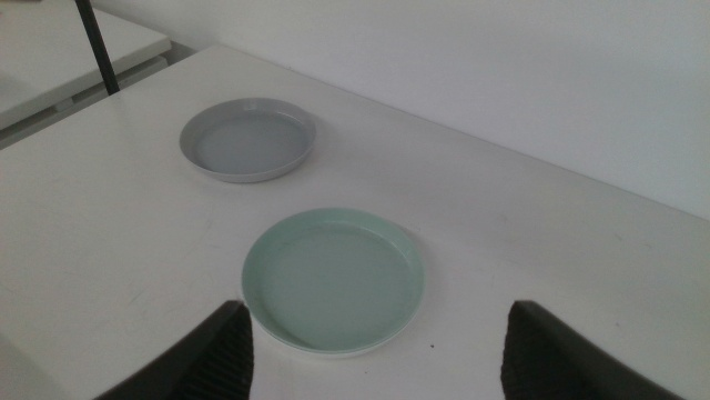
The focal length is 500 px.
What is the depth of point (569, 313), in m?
0.498
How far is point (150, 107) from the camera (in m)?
0.780
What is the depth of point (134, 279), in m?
0.528
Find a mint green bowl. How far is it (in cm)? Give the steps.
Position in the image: (334, 271)
Opposite edges: (242, 281), (423, 281)
Apparent size = 423 - 242 = 181 px
True size ≈ 18.4 cm
Distance = focal length * true size / apparent size = 500 * 18.4 / 181 = 50.8 cm
